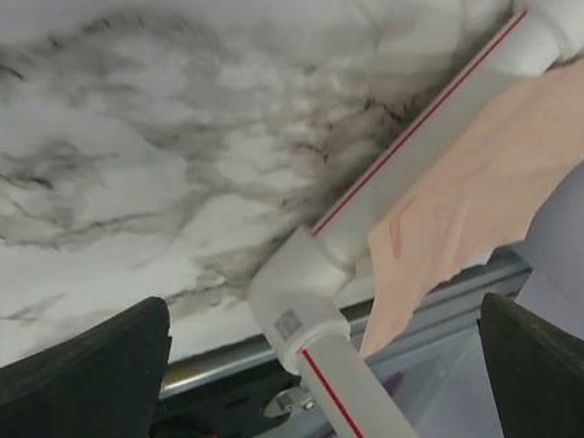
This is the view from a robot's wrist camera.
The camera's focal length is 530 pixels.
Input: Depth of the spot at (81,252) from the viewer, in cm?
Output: 19.8 cm
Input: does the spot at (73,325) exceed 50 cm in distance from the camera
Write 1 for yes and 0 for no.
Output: 0
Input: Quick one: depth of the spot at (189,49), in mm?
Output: 167 mm
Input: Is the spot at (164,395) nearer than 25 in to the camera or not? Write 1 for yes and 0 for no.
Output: 1
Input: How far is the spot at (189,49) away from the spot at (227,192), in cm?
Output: 6.2 cm
